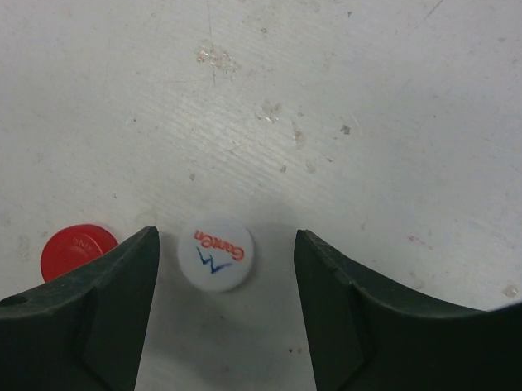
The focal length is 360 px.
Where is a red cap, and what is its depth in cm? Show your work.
Position in the image: (75, 249)
Edges: (41, 262), (107, 230)
Size in pixels = √((107 − 41)² + (262 − 230)²) = 73 px
Actual size ≈ 3.0 cm
Depth = focal length × actual size ÷ size in pixels = 360 × 3.0 ÷ 73 = 14.8 cm
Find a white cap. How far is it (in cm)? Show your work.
Position in the image: (215, 255)
Edges: (177, 254), (254, 254)
Size in pixels = 254 − 177 = 77 px
Actual size ≈ 3.3 cm
Depth = focal length × actual size ÷ size in pixels = 360 × 3.3 ÷ 77 = 15.4 cm
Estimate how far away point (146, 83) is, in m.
0.16
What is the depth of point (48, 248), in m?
0.15
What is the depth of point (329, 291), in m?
0.10
